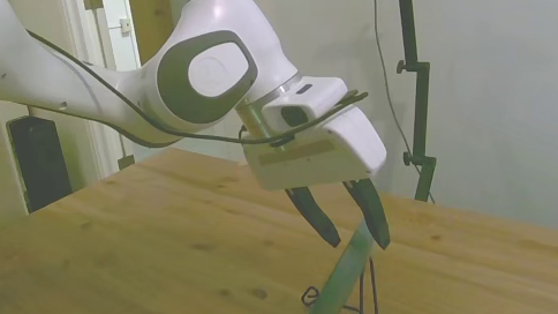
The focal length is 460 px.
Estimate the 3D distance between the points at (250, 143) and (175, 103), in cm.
17.8
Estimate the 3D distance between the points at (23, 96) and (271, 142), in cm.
27.1
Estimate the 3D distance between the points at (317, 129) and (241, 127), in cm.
15.5
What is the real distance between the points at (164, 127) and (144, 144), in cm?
8.6
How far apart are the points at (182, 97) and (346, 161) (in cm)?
18.4
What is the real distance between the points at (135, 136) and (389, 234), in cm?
31.4
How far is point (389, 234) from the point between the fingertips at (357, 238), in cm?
4.8
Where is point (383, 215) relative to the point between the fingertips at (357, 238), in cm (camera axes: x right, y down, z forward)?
1.8, -3.9, -4.1
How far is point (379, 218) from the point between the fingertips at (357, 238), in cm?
5.9
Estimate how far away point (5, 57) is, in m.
0.391
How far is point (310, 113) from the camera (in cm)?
45.9
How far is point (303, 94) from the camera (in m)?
0.483
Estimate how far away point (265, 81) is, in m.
0.497
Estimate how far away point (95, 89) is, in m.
0.509
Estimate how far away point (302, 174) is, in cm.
54.1
